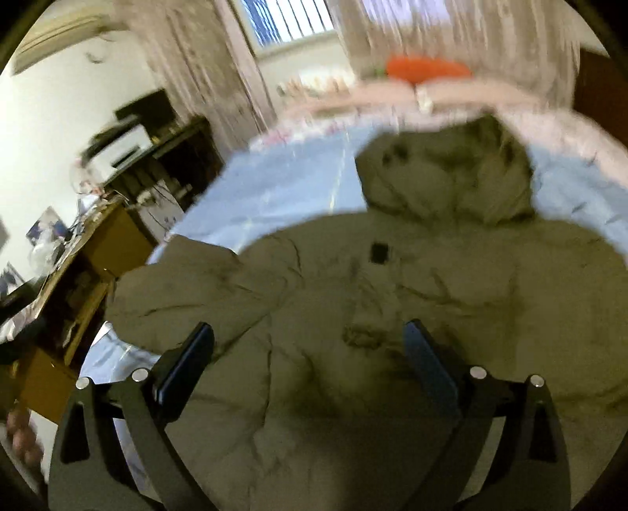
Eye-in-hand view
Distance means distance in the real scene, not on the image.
* **d(point (272, 247), point (205, 129)):** 1652 mm
* **spatial distance point (315, 395) to point (385, 178):** 297 mm
* **depth reading for point (385, 178):** 332 mm
* **point (215, 236) depth (from camera):** 482 mm
